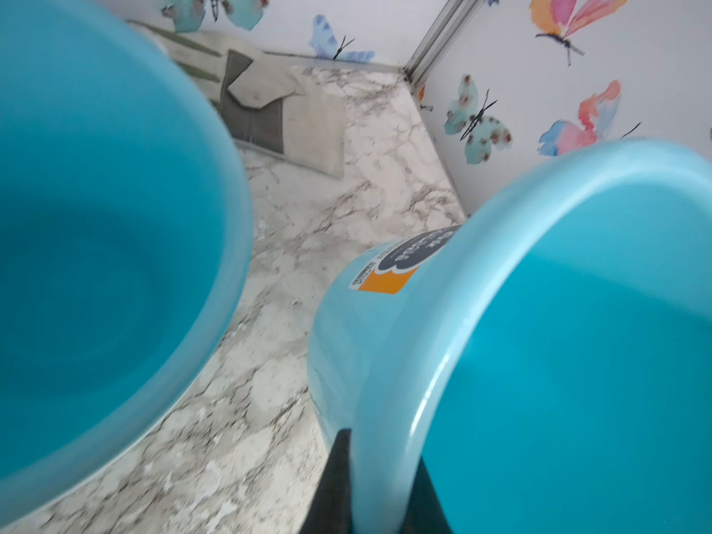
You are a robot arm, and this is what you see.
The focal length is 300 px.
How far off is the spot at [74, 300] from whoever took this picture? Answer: 10 inches, roughly.
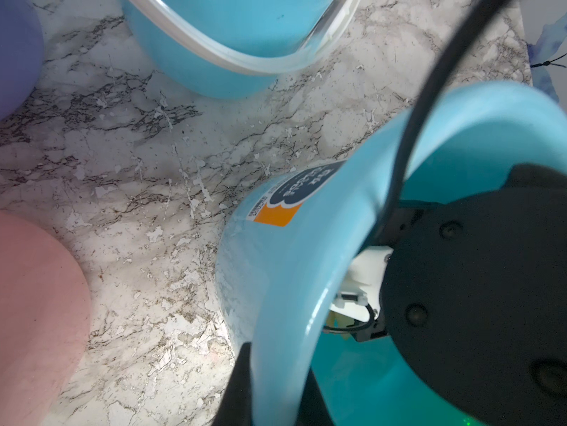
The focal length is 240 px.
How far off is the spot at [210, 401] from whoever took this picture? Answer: 10 inches, roughly.
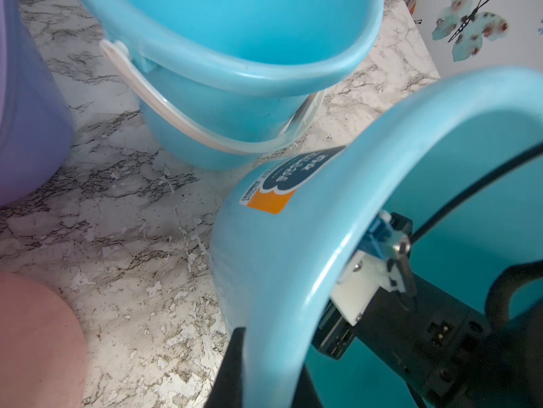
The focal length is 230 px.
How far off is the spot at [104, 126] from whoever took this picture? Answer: 10 inches, roughly.
